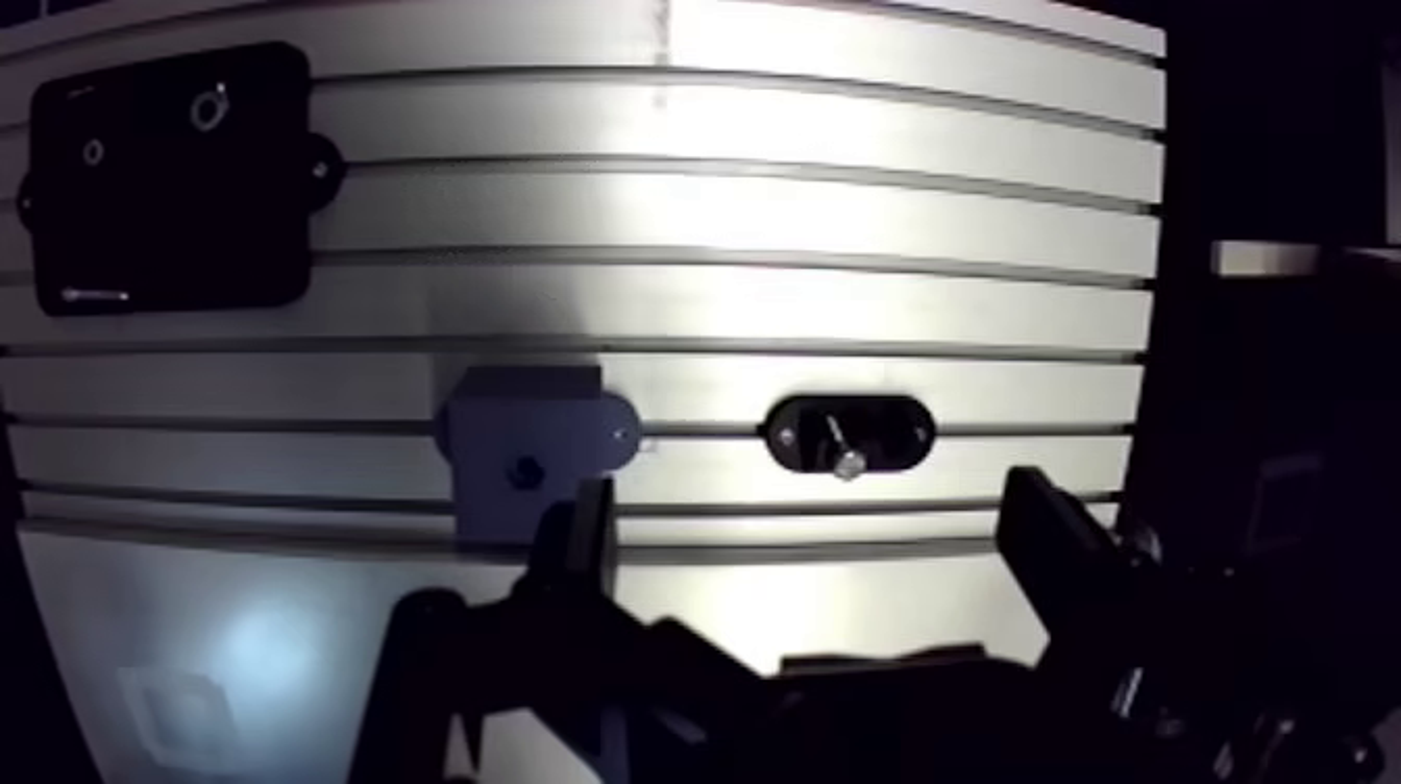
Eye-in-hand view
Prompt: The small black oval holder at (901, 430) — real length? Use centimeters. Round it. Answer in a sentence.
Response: The overall length of the small black oval holder at (901, 430) works out to 10 centimeters.

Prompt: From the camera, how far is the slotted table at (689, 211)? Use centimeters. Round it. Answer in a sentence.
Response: The camera sees the slotted table at (689, 211) at a depth of 43 centimeters.

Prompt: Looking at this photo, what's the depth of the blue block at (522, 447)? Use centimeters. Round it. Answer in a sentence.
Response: The blue block at (522, 447) is at a depth of 39 centimeters.

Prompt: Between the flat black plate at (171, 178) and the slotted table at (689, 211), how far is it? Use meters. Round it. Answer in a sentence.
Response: The distance separating the slotted table at (689, 211) and the flat black plate at (171, 178) is roughly 0.31 meters.

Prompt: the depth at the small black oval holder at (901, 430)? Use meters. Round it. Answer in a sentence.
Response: The small black oval holder at (901, 430) appears at a camera distance of 0.44 meters.

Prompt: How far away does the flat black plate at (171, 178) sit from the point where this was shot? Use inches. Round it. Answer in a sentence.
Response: Along the camera's viewing axis, the flat black plate at (171, 178) is 15 inches out.

